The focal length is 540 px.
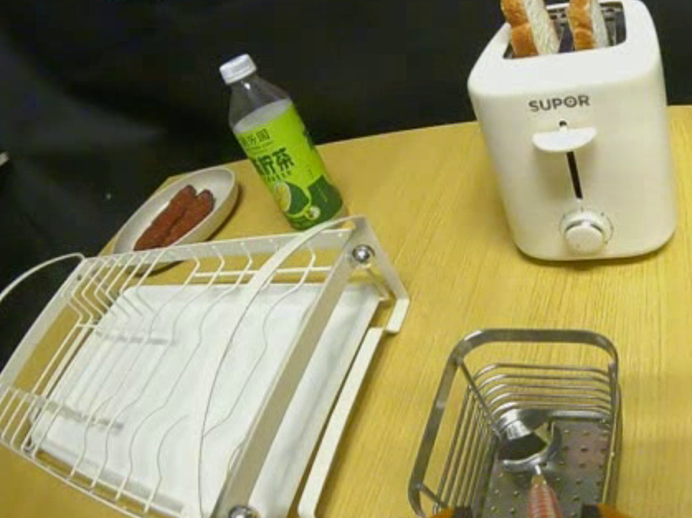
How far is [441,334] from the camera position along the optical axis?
366 millimetres

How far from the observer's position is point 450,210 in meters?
0.484

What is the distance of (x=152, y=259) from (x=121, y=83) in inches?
20.25

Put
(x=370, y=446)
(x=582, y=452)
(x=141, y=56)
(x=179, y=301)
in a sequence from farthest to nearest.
(x=141, y=56)
(x=179, y=301)
(x=370, y=446)
(x=582, y=452)

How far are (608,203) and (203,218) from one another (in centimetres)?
50.1

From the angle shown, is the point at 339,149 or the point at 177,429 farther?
the point at 339,149

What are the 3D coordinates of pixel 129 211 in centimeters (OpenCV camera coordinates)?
(-48.1, -12.0, 111.2)

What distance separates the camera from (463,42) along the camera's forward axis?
0.609 meters

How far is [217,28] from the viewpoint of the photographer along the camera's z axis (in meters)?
0.707

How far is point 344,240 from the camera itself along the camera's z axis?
0.362 m

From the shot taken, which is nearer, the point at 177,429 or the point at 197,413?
the point at 197,413

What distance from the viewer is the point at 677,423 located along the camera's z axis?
0.758 ft

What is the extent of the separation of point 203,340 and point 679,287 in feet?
1.285

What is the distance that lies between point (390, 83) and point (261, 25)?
20.9cm

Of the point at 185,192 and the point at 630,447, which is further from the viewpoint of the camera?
the point at 185,192

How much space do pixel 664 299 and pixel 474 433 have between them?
16.5cm

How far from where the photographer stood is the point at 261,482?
31.5 cm

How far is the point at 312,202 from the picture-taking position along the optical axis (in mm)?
517

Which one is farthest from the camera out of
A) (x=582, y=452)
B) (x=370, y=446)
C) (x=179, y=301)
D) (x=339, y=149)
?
(x=339, y=149)

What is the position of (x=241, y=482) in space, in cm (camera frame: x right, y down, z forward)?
(-6.0, 12.3, 24.8)

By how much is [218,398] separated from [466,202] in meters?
0.290

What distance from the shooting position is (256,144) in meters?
0.476

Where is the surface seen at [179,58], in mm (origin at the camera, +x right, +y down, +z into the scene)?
(-284, -350, 766)
